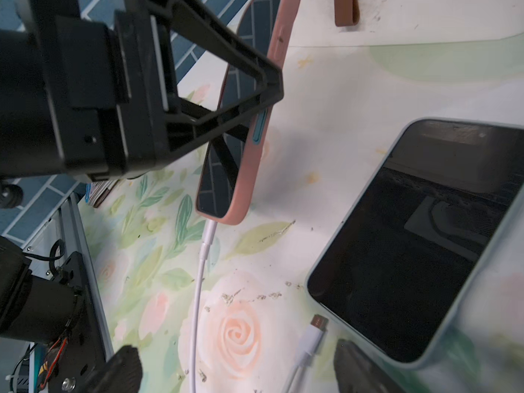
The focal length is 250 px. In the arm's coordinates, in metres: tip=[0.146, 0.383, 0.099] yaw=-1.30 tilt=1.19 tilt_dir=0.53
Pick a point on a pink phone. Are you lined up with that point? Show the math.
Pink phone: at (233, 156)
Spot straight below the gripper: (307, 377)
Gap right in the picture ≈ -0.001 m
Gap up in the picture ≈ 0.108 m
Picture right, in the arm's axes = (cos(yaw), sin(yaw)) = (cos(-1.30), sin(-1.30)) = (0.267, -0.964)
Picture up, in the arm's axes = (-sin(yaw), cos(yaw)) = (0.964, 0.267)
Move = gap right × picture right + gap up × picture up = -0.001 × (0.267, -0.964) + 0.108 × (0.964, 0.267) = (0.104, 0.030) m
Target = tip + move = (0.146, 0.383) + (0.104, 0.030) = (0.250, 0.413) m
Length of the move = √(0.104² + 0.030²) = 0.108 m
Lined up (within 0.02 m)? 0.108 ≥ 0.02, so no
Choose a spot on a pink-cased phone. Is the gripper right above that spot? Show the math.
Pink-cased phone: at (258, 124)
Spot straight below the gripper: (307, 377)
Gap right in the picture ≈ 0.021 m (as if seen from straight overhead; perspective puts the point's pixel left of the landing spot)
Gap up in the picture ≈ 0.113 m
Picture right, in the arm's axes = (cos(yaw), sin(yaw)) = (cos(-1.30), sin(-1.30)) = (0.267, -0.964)
Picture up, in the arm's axes = (-sin(yaw), cos(yaw)) = (0.964, 0.267)
Move = gap right × picture right + gap up × picture up = 0.021 × (0.267, -0.964) + 0.113 × (0.964, 0.267) = (0.115, 0.010) m
Target = tip + move = (0.146, 0.383) + (0.115, 0.010) = (0.261, 0.393) m
Length of the move = √(0.115² + 0.010²) = 0.115 m
Lined up (within 0.02 m)? 0.115 ≥ 0.02, so no
